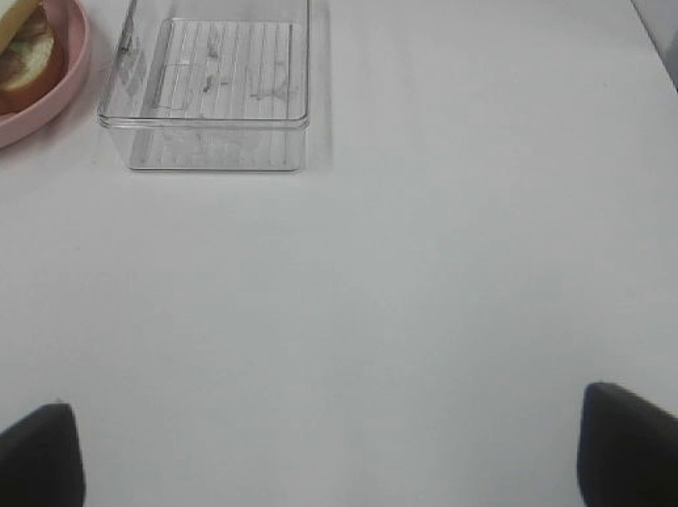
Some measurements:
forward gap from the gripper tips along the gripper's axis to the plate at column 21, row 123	0.35m
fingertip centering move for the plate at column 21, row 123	0.19m to the left / 0.00m up
